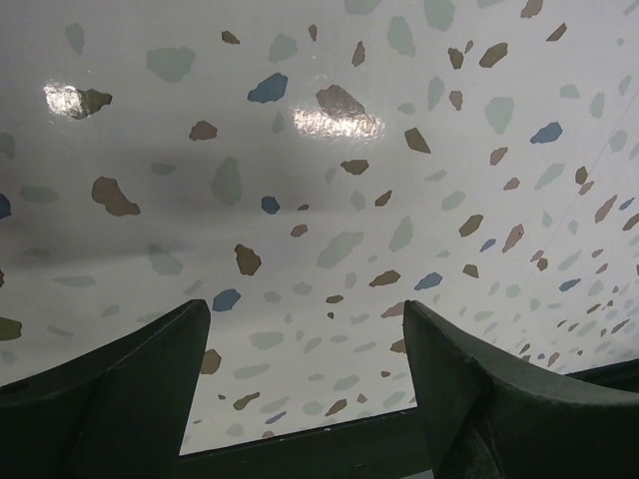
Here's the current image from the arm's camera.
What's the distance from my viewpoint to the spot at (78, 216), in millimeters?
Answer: 148 mm
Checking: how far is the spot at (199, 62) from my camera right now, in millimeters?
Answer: 132 mm
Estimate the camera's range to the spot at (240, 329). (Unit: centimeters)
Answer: 20.9 cm
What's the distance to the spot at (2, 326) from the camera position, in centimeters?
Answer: 16.4 cm
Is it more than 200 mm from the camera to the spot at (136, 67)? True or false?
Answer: false
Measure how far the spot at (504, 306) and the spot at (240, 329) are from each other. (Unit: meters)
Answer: 0.190 m
